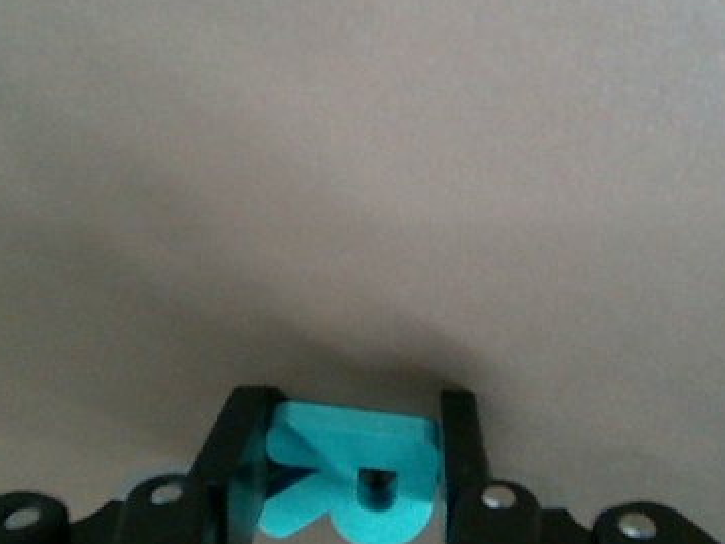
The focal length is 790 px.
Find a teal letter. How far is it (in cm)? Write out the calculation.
Location: (350, 484)
Edges: (345, 538), (360, 411)
Size in pixels = sqrt((360 - 345)**2 + (538 - 411)**2) = 128 px
Physical size ~ 2.4 cm
Distance from the camera = focal length * physical size / size in pixels = 790 * 2.4 / 128 = 14.8 cm
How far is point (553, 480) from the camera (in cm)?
15.7
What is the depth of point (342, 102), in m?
0.14
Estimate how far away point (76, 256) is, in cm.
15.0
